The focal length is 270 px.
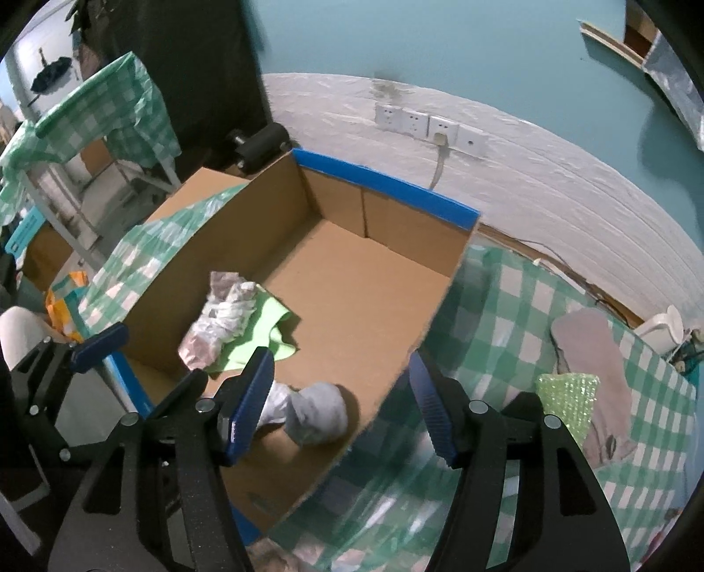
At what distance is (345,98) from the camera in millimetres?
716

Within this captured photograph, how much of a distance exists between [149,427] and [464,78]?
0.767m

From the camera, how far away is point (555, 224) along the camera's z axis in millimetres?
591

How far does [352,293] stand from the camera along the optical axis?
0.308 m

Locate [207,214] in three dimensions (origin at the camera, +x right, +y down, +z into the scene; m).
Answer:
(-0.225, -0.119, 0.410)

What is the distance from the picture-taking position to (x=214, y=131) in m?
0.795

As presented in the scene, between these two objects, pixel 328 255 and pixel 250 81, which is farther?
pixel 250 81

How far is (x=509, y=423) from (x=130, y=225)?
152.8cm

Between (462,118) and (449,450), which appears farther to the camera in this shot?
(462,118)

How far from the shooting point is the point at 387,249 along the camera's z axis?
0.332 meters

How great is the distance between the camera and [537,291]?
0.272m

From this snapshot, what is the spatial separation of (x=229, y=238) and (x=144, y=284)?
0.226 meters

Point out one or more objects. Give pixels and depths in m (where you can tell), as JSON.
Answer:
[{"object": "grey-white soft roll", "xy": [317, 414], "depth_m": 0.203}, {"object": "checked tablecloth", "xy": [506, 308], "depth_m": 0.265}, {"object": "green bubble-wrap pouch", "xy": [568, 396]}]

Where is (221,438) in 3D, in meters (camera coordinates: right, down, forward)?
(-0.035, 0.045, 0.065)

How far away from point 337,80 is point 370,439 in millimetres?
897

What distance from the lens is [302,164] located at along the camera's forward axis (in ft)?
0.980

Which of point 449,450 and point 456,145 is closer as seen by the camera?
point 449,450

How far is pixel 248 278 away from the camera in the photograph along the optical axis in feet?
1.083
